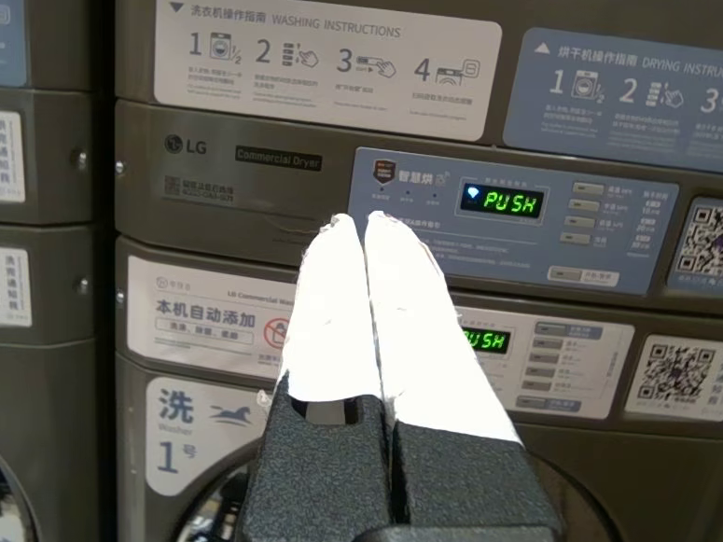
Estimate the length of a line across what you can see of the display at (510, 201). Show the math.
True span ≈ 7.1 cm
Opposite edges: (460, 196), (542, 205)
Span in the image = √((542 - 460)² + (205 - 196)²) = 82 px
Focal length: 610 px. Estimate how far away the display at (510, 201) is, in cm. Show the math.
Depth = focal length · true span / span in the image = 610 · 7.1 / 82 = 52.8 cm
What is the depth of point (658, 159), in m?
0.51
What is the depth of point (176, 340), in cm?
61.2
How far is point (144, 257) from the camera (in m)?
0.59
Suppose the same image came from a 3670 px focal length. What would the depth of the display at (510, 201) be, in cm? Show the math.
Depth = focal length · true span / span in the image = 3670 · 7.1 / 82 = 317.8 cm
